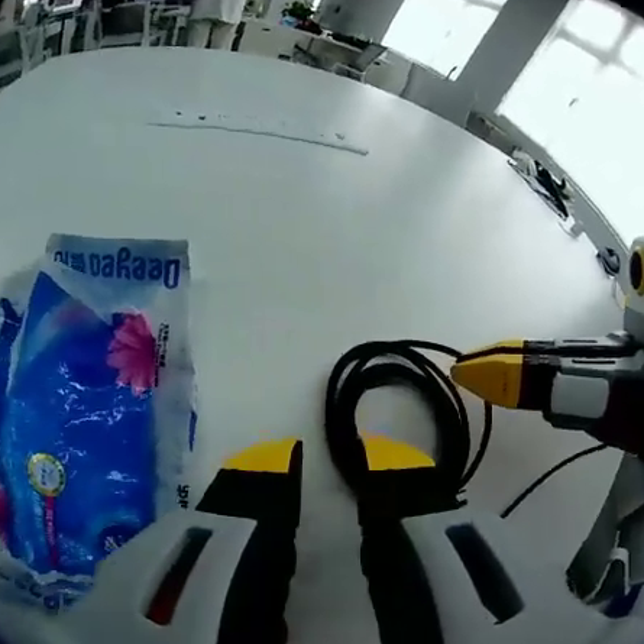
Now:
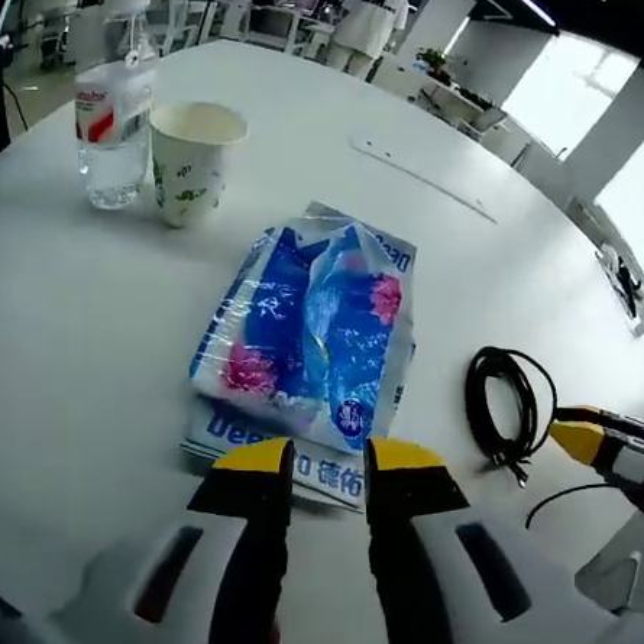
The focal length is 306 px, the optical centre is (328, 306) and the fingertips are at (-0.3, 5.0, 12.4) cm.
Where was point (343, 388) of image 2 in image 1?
[99, 514]
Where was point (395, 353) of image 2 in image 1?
[170, 430]
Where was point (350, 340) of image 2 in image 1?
[93, 438]
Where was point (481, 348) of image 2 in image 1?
[349, 349]
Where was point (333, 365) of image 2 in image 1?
[70, 491]
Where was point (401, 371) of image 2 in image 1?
[180, 460]
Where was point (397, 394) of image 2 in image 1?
[181, 495]
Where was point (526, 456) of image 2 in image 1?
[463, 486]
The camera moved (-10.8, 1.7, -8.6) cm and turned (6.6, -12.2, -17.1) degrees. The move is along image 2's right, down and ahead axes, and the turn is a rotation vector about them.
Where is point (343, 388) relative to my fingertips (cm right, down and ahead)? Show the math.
Match in image 1: (99, 514)
Lens distortion: too large to triangulate
Depth by eye ≈ 17.5 cm
Right of the camera = (x - centre x) × depth / focal length = (343 - 328) × 17.5 / 306 = 0.9 cm
Down from the camera = (y - centre y) × depth / focal length = (388 - 306) × 17.5 / 306 = 4.7 cm
From the fingertips = (right, down, depth) - fingertips = (0.9, 4.7, 17.5) - (-0.3, 5.0, 12.4) = (1.2, -0.3, 5.1) cm
If I closed now, would that point be between the fingertips? no
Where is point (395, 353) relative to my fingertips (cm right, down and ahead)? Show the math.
Match in image 1: (170, 430)
Lens distortion: too large to triangulate
Depth by eye ≈ 20.8 cm
Right of the camera ≈ 4.7 cm
Down from the camera ≈ 3.3 cm
From the fingertips = (right, down, depth) - fingertips = (4.7, 3.3, 20.8) - (-0.3, 5.0, 12.4) = (5.0, -1.7, 8.4) cm
If I closed now, would that point be between the fingertips? no
